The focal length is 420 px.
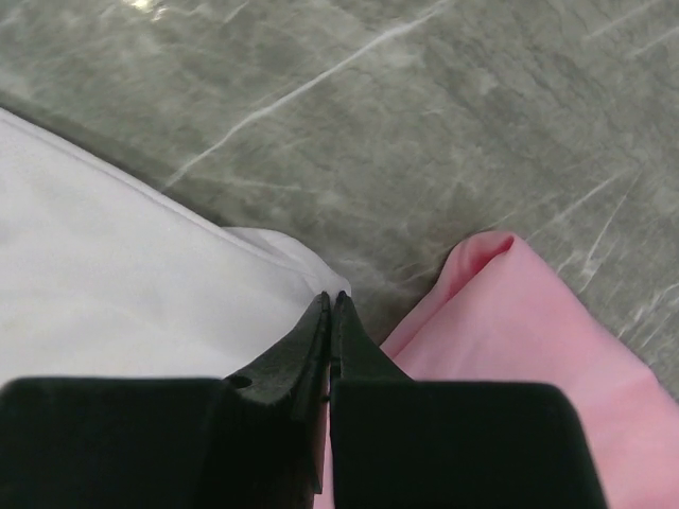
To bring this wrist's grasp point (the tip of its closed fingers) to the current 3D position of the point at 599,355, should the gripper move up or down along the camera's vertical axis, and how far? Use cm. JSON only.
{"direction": "down", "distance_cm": 3.8}

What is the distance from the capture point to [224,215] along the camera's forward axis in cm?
16.2

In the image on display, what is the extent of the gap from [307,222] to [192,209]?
1.75 inches

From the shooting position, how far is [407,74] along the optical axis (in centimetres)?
16.0

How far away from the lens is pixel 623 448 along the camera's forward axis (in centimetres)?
26.2

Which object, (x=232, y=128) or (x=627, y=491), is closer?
(x=232, y=128)

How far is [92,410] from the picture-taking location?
0.032 m

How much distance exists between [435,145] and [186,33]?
0.332 feet

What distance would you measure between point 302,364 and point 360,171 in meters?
0.102

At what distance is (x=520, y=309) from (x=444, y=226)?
0.052 meters

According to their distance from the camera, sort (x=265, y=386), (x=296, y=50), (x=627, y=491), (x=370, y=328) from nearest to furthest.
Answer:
(x=265, y=386) → (x=296, y=50) → (x=370, y=328) → (x=627, y=491)

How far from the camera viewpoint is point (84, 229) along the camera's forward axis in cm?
14.6

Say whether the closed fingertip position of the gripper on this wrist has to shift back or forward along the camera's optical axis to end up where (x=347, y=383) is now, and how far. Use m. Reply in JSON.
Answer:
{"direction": "back", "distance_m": 0.115}

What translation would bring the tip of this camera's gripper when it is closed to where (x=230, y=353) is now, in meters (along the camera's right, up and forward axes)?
(-0.043, -0.024, 0.024)

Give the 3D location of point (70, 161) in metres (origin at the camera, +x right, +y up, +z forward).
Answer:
(-0.093, 0.030, 0.138)

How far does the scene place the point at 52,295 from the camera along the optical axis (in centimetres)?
15.1

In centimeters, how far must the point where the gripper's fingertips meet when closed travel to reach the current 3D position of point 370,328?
5.6

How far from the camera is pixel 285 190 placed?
164mm

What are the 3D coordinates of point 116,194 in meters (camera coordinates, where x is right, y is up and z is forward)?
(-0.081, 0.020, 0.145)

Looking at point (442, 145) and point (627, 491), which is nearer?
point (442, 145)

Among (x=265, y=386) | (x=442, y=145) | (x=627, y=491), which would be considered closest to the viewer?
(x=265, y=386)

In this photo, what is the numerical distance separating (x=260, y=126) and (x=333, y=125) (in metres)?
0.028

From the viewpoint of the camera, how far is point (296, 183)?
165 mm

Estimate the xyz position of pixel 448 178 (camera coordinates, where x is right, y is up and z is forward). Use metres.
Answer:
(0.044, 0.032, 0.181)

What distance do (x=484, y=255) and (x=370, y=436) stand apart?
16.1 centimetres

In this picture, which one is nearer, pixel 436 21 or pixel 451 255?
pixel 436 21

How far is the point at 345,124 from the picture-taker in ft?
0.528
